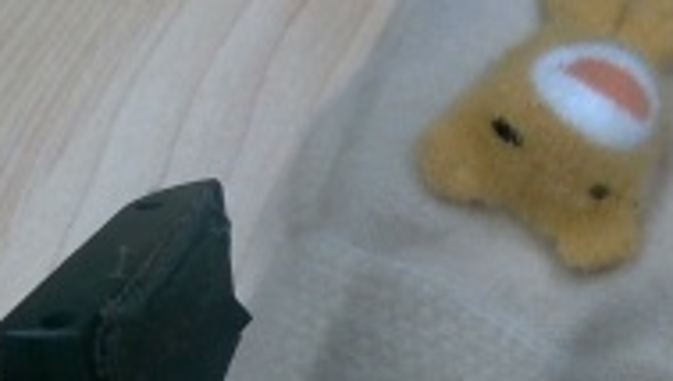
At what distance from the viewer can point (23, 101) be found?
0.656 feet

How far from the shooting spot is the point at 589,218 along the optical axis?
0.417ft

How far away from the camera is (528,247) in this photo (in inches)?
5.07

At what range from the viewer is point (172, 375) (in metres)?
0.09

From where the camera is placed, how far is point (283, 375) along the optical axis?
0.12 m

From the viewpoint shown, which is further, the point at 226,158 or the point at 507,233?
the point at 226,158

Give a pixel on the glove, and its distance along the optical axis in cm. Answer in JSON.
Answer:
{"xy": [532, 261], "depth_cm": 12.8}

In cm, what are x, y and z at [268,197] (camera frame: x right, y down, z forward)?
(-1.5, 0.2, 18.3)

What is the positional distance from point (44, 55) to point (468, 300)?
0.13 m

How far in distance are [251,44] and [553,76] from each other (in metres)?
0.10

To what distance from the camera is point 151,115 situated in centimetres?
19.6

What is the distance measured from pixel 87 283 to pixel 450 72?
8.5cm

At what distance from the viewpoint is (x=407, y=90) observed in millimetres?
145

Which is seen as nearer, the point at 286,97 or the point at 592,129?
the point at 592,129

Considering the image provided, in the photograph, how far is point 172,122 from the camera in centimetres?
19.4

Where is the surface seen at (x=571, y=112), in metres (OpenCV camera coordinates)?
(0.038, -0.013, 0.122)

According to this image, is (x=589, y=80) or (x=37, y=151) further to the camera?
(x=37, y=151)

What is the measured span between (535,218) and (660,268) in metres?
0.02
